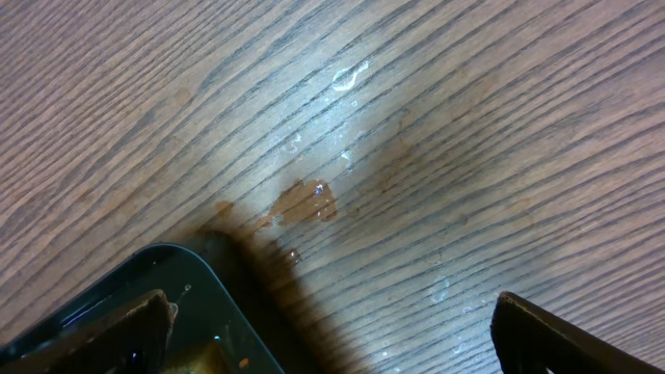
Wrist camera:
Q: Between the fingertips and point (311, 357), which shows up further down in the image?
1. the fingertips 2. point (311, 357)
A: 2
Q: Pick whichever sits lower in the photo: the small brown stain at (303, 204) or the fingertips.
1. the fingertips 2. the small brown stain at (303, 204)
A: 1
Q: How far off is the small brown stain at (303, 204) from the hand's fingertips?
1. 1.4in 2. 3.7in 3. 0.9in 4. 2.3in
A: 2
